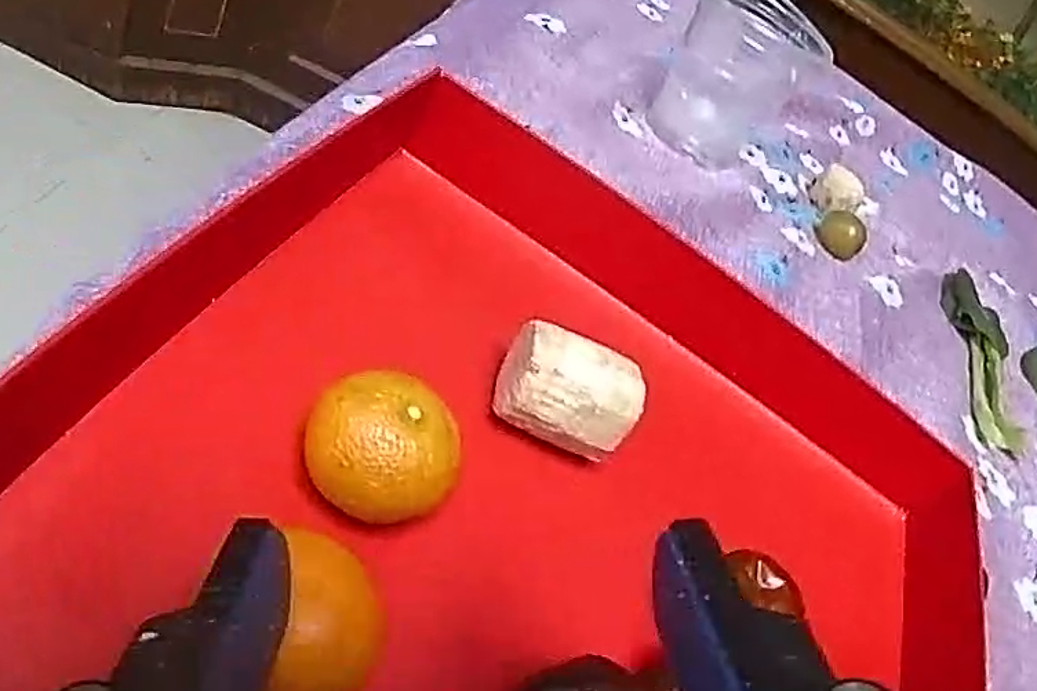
If the image were rotated 180 degrees in its own plane, which side of the orange fruit near x=379, y=447 would the small green fruit near x=839, y=229 be on, left or right?
a. left b. right
-> a
Suppose the orange fruit near x=379, y=447 slid a tiny bit right within the picture. Would its on-screen distance from the small green fruit near x=839, y=229 grow?
a. yes b. no
-> b
